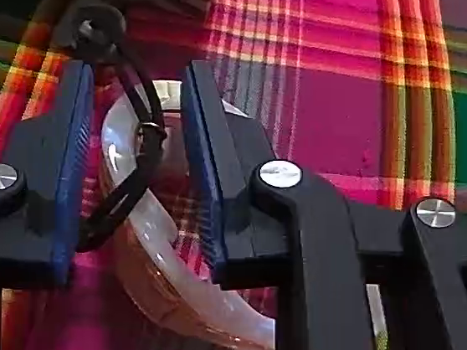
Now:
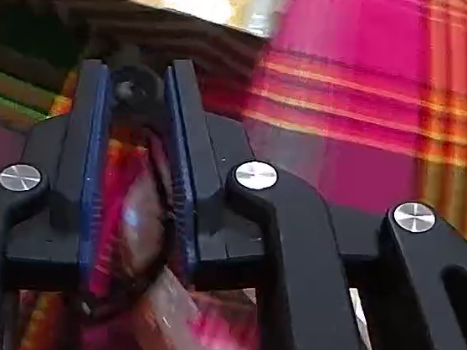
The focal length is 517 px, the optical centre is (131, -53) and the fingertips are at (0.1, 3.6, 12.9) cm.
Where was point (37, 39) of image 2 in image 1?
out of view
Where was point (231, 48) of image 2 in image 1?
out of view
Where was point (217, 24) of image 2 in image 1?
out of view
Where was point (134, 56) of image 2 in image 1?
out of view
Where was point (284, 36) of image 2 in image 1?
out of view
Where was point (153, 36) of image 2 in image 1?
out of view
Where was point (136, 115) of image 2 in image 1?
[99, 57]
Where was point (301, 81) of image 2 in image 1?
[257, 15]
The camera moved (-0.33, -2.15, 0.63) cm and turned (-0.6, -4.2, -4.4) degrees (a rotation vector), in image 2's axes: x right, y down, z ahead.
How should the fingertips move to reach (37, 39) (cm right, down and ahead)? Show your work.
Match in image 1: out of view, so can't triangulate
Estimated depth ≈ 18.5 cm
Right of the camera = (x - centre x) * depth / focal length = (37 - 131) * 18.5 / 517 = -3.4 cm
Down from the camera = (y - centre y) * depth / focal length = (39 - (-53)) * 18.5 / 517 = 3.3 cm
From the fingertips = (right, down, depth) - fingertips = (-3.4, 3.3, 18.5) - (0.1, 3.6, 12.9) = (-3.5, -0.3, 5.6) cm
Between the fingers? no
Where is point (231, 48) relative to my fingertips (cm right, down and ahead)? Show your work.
Match in image 1: out of view, so can't triangulate
Estimated depth ≈ 15.6 cm
Right of the camera = (x - centre x) * depth / focal length = (231 - 131) * 15.6 / 517 = 3.0 cm
Down from the camera = (y - centre y) * depth / focal length = (48 - (-53)) * 15.6 / 517 = 3.0 cm
From the fingertips = (right, down, depth) - fingertips = (3.0, 3.0, 15.6) - (0.1, 3.6, 12.9) = (2.9, -0.6, 2.7) cm
Between the fingers? no
